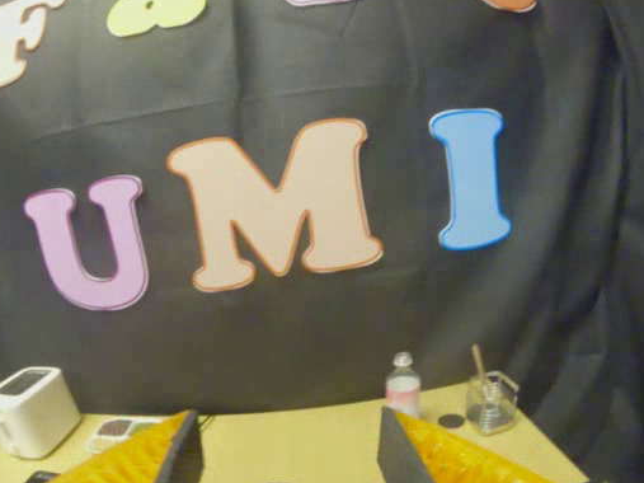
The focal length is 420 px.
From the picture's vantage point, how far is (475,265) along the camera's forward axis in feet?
2.63

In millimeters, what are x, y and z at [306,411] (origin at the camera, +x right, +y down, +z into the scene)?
(-27, 422, 825)

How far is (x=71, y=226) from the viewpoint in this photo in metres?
0.71

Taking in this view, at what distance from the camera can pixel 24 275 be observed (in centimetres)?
70.1

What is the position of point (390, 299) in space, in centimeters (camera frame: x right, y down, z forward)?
(13.8, 12.9, 79.5)

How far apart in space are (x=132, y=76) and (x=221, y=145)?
0.27m

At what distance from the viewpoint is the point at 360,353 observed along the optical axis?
812 millimetres

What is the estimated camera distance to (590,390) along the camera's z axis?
788 millimetres

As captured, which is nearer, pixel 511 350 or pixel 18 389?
pixel 18 389

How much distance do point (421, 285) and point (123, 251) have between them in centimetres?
59.7

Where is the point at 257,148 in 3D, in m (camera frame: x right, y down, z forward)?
(-0.118, -0.198, 0.733)

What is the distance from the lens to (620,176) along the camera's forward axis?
0.71 meters

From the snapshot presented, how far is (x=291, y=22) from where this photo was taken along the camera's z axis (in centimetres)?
71.1

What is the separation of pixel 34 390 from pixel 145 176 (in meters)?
0.55

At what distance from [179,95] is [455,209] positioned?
595mm

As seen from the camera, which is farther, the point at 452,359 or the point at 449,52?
the point at 452,359

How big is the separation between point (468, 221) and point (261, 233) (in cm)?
40.4

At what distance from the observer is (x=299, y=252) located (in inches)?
30.25

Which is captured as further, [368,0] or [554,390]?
[554,390]

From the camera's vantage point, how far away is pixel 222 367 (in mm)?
797

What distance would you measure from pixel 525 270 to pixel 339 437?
0.54m
